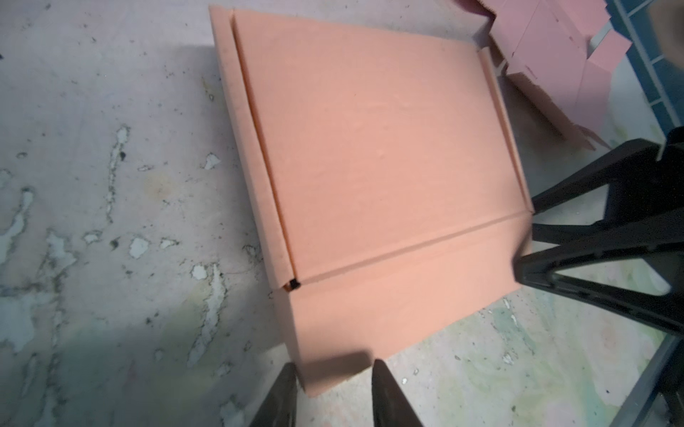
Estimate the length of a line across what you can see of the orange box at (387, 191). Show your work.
Real size ≈ 14.3 cm
Endpoints: (348, 25), (423, 339)
Size in the image = √((423 − 348)² + (339 − 25)²) = 323 px
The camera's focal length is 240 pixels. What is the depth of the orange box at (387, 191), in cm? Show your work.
Distance from the camera = focal length × real size ÷ size in the image = 240 × 14.3 ÷ 323 = 10.6 cm
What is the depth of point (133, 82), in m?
0.12
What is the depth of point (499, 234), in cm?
13.2
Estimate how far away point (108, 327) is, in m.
0.10
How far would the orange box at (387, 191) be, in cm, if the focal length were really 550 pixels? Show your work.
Distance from the camera = focal length × real size ÷ size in the image = 550 × 14.3 ÷ 323 = 24.3 cm
